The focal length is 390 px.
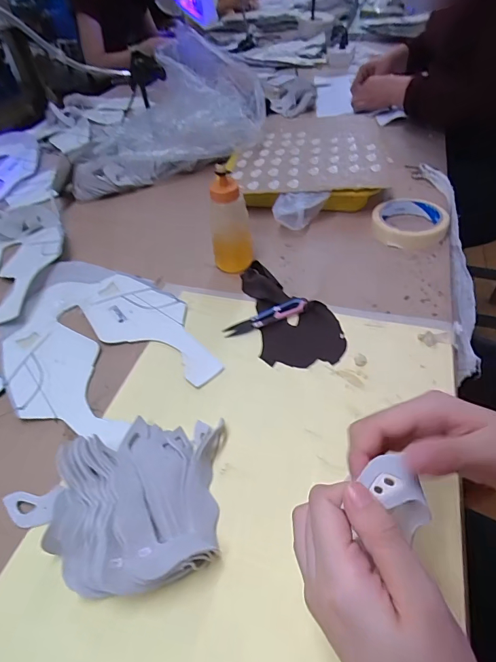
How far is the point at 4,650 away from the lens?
0.258m

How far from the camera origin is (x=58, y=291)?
49.5 centimetres

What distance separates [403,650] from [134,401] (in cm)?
29.1

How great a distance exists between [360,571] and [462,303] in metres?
0.621

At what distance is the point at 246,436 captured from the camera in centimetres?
34.3

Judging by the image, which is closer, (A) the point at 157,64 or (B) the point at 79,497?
(B) the point at 79,497

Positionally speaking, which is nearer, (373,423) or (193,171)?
(373,423)

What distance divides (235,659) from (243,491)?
0.104 metres

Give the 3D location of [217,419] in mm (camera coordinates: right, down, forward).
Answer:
(-28, 81, 358)

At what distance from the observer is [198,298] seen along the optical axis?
47.5 cm

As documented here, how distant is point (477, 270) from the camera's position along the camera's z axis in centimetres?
137.6

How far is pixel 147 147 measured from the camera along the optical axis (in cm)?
65.7

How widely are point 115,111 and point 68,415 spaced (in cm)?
99.1

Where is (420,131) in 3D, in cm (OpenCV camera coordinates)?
(38.2, -44.2, 85.7)

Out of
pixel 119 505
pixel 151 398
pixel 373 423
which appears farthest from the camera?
pixel 151 398

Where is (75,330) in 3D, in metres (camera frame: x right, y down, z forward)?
(-0.201, 0.000, 0.450)

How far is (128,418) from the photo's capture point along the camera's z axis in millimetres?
369

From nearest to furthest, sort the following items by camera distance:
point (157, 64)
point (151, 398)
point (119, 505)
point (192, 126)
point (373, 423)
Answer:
point (373, 423), point (119, 505), point (151, 398), point (192, 126), point (157, 64)

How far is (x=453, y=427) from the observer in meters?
0.223

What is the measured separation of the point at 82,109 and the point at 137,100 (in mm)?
197

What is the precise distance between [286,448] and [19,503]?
0.734ft

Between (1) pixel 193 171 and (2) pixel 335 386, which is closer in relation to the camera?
(2) pixel 335 386

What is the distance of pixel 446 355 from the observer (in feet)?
1.270
